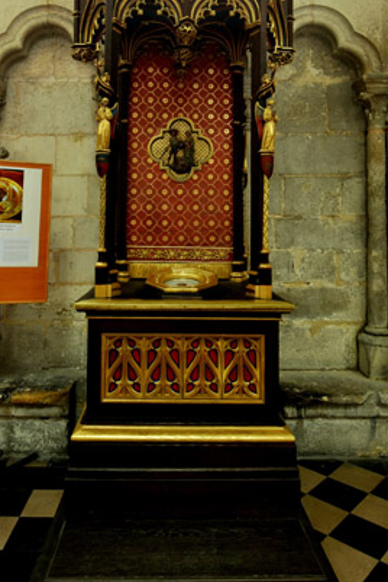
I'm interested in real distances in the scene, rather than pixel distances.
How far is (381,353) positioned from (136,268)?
5.99ft

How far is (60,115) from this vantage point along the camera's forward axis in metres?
3.46

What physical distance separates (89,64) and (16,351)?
7.42 ft

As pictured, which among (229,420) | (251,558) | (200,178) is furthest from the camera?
(200,178)

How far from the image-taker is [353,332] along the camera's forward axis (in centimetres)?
376

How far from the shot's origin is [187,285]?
2.67m

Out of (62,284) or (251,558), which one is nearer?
(251,558)

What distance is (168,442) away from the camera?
97.4 inches

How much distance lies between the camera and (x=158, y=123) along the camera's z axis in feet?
9.97

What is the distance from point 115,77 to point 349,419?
2.63 metres

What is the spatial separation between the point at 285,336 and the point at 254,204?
1.38 meters

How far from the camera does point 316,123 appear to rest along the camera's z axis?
3.55m

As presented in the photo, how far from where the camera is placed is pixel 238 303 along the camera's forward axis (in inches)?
96.0

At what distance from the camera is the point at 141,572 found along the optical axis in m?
2.08

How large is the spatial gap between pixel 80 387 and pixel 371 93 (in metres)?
2.98

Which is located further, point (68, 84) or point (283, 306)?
point (68, 84)

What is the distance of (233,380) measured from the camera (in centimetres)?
257

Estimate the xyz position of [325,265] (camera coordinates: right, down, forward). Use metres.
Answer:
(0.99, -0.21, 3.69)

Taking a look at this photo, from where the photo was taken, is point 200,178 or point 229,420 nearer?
point 229,420

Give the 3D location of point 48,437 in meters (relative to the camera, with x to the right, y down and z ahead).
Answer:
(-0.95, 0.92, 3.27)

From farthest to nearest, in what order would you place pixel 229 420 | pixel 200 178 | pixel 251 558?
pixel 200 178 → pixel 229 420 → pixel 251 558

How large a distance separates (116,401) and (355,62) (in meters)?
2.89

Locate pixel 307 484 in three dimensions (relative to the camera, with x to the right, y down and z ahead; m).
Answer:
(0.65, 1.09, 3.05)
